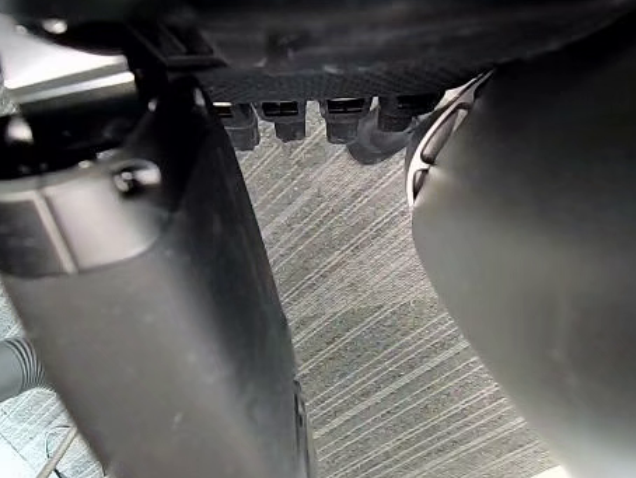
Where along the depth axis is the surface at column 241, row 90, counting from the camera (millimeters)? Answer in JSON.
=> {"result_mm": 76}
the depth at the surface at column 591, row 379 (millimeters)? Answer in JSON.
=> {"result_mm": 87}
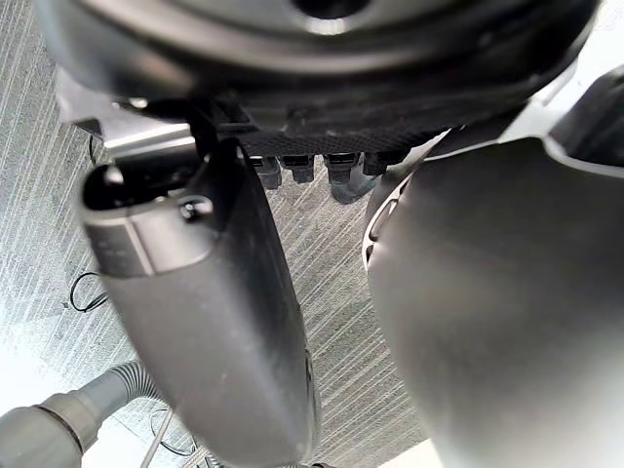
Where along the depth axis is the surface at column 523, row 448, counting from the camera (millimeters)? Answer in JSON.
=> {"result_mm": 86}
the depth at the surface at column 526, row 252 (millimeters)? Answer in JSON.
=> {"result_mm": 111}
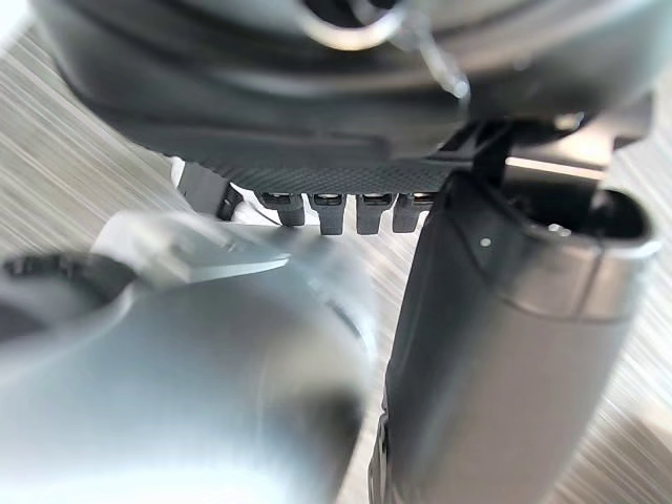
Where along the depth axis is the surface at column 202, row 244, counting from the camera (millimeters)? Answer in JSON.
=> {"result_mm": 103}
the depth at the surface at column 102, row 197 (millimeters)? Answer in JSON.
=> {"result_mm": 530}
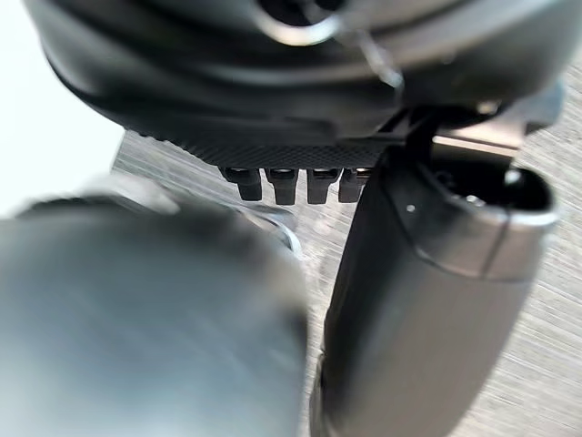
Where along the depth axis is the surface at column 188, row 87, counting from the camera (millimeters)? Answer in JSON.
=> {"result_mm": 45}
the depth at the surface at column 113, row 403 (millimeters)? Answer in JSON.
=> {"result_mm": 50}
